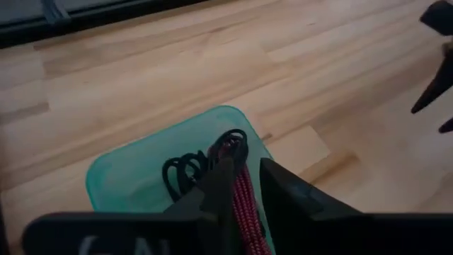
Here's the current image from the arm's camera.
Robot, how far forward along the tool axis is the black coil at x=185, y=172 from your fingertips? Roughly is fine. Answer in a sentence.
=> The black coil at x=185, y=172 lies ahead of the gripper tips, along the gripper axis, by 3 in.
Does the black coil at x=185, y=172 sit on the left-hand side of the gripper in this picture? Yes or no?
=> yes
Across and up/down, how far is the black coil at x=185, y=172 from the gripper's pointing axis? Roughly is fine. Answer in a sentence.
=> The gripper should go 2 in to the left and 2 in down.
